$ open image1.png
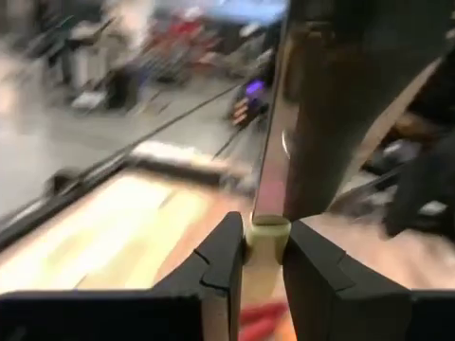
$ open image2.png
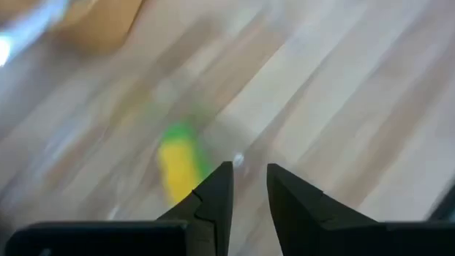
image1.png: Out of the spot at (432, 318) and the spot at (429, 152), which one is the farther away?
spot at (429, 152)
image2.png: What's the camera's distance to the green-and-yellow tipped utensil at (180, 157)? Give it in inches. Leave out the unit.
10.3
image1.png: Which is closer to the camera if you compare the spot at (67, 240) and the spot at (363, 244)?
spot at (67, 240)
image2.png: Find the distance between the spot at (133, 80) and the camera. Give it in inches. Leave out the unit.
10.2
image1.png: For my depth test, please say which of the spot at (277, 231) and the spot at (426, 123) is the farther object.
spot at (426, 123)
